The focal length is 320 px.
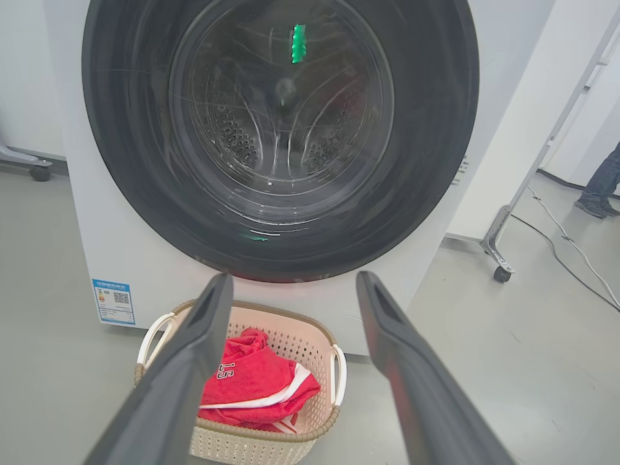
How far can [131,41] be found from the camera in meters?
0.365

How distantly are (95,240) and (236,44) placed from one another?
1.240 ft

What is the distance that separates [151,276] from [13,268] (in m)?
0.397

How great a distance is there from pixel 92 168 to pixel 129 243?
12.8cm

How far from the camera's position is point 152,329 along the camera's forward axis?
434 millimetres

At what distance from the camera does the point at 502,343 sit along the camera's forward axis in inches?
38.04

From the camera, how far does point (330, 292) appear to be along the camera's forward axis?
0.580 metres

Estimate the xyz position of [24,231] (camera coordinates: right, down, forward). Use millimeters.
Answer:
(-744, -4, 753)

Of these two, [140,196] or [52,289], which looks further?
[52,289]

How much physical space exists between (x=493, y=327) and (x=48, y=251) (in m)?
1.298

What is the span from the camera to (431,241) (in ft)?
1.711

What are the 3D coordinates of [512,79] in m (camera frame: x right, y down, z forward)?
(0.262, -0.198, 0.420)

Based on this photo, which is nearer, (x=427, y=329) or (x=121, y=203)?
(x=121, y=203)

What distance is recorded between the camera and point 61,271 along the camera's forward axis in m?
0.675

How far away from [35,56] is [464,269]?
1.661 m

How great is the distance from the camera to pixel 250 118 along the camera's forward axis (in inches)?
18.21

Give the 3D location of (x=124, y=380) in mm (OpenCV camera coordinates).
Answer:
(-314, 253, 497)

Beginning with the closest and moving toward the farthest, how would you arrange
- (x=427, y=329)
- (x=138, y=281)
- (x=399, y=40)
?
(x=399, y=40) → (x=138, y=281) → (x=427, y=329)

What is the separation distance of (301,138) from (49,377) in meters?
0.566

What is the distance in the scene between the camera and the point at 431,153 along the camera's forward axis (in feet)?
1.384

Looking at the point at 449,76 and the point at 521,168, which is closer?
the point at 449,76

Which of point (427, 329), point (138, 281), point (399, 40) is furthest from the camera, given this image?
point (427, 329)

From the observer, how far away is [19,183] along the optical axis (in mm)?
934
